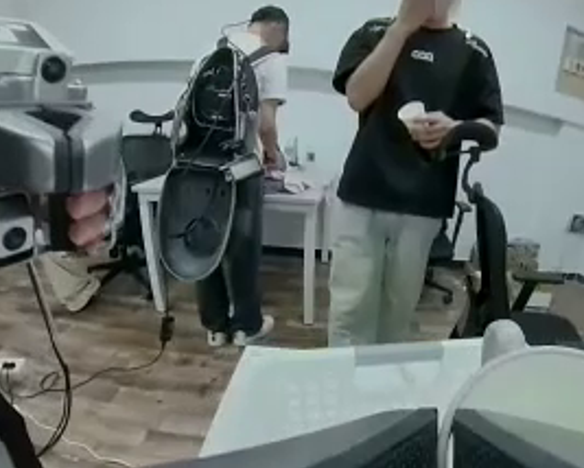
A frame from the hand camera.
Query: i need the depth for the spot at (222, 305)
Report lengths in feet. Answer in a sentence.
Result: The z-distance from the camera to the spot at (222, 305) is 6.0 feet.
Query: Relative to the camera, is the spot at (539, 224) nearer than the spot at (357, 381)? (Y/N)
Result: N
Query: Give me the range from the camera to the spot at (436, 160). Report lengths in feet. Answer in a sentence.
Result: Along the camera's viewing axis, the spot at (436, 160) is 3.1 feet out.
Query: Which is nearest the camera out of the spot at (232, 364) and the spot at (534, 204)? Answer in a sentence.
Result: Between the spot at (232, 364) and the spot at (534, 204), the lens is nearest to the spot at (232, 364).
